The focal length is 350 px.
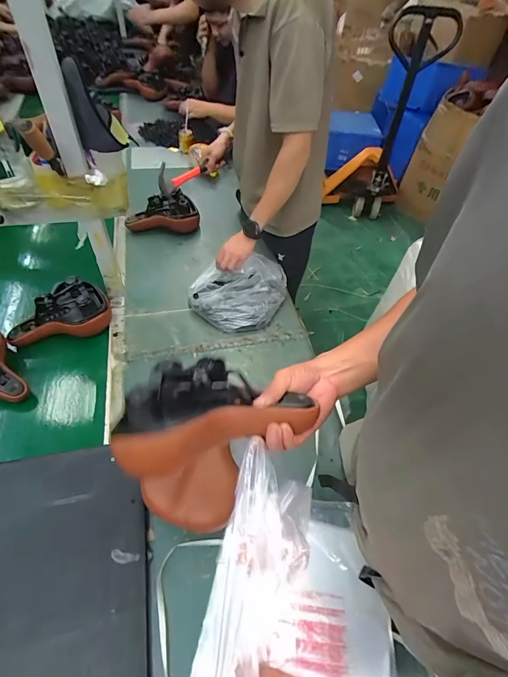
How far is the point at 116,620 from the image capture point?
56.4 centimetres

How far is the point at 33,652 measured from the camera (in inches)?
21.03

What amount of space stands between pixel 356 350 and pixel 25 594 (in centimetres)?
65.8

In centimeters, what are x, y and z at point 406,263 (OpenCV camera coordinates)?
(60.5, -29.8, 138.3)

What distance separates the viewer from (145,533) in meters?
0.66

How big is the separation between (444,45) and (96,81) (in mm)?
2062

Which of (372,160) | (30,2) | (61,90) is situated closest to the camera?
(30,2)

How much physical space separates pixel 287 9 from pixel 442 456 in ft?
2.97

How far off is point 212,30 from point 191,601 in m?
2.17

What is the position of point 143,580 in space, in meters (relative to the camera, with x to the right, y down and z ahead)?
(-0.192, 0.420, 0.606)

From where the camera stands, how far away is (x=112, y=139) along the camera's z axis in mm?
724

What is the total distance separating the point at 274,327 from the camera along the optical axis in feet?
3.24

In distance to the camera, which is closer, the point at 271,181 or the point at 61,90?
the point at 61,90

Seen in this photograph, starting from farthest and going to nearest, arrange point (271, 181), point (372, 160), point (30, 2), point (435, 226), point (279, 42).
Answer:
point (372, 160) → point (271, 181) → point (279, 42) → point (30, 2) → point (435, 226)

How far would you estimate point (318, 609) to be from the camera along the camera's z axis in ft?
1.97

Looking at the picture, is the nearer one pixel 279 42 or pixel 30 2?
pixel 30 2

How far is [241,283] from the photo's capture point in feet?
3.24

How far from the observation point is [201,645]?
57.0 centimetres

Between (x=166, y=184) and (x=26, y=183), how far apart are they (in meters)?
0.52

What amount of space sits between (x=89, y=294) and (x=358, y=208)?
2.14 meters

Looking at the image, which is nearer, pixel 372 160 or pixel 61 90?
pixel 61 90

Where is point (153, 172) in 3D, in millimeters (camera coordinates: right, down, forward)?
(-436, -721, 1514)

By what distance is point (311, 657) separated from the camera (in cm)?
55.9
